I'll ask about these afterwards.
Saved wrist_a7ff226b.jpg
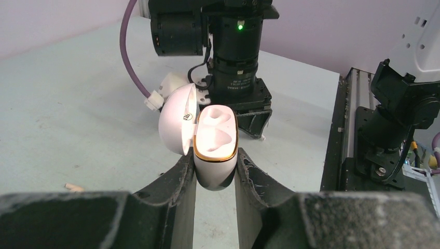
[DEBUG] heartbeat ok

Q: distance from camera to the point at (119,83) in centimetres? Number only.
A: 47.4
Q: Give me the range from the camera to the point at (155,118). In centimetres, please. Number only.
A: 40.1
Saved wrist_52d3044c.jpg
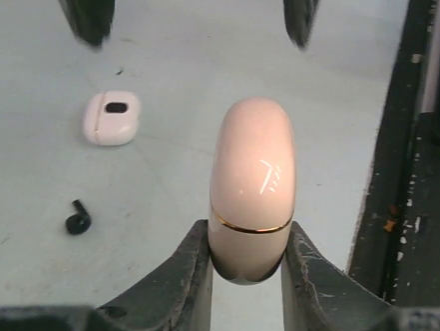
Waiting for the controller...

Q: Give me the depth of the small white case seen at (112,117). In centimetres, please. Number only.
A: 36.3
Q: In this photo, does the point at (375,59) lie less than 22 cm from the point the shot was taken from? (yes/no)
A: No.
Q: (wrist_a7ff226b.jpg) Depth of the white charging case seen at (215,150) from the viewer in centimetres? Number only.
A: 10.7
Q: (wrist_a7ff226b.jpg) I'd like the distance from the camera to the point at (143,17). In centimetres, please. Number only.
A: 79.1
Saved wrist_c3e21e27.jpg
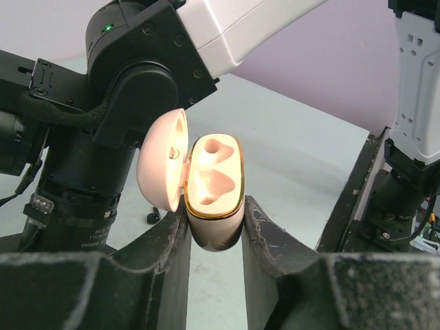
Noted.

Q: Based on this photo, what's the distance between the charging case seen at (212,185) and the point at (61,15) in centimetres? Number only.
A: 75.9
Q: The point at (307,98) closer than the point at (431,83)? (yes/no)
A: No.
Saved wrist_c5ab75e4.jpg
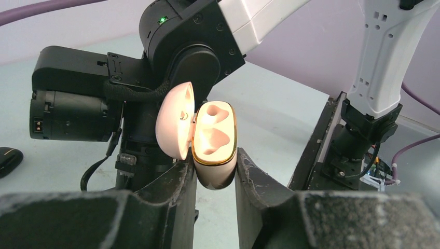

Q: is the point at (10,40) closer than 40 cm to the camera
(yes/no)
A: No.
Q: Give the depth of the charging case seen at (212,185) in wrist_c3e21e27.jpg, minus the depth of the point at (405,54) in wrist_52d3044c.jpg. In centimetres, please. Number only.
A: -31.8
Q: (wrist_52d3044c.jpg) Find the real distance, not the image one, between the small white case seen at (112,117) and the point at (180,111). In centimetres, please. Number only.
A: 6.1
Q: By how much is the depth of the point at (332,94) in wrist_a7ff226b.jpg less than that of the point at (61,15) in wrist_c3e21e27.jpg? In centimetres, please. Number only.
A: 15.4
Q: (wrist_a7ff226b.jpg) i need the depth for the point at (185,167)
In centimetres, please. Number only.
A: 10.5
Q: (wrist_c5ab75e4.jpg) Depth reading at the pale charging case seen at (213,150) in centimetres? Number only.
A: 10.9
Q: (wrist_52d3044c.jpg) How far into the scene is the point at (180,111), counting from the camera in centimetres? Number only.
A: 39.3
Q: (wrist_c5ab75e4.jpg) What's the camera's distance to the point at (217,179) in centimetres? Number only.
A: 11.0
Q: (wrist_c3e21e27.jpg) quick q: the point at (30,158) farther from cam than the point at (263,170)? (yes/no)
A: No.
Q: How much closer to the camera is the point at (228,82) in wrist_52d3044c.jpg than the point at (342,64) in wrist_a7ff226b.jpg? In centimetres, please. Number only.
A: 23.2
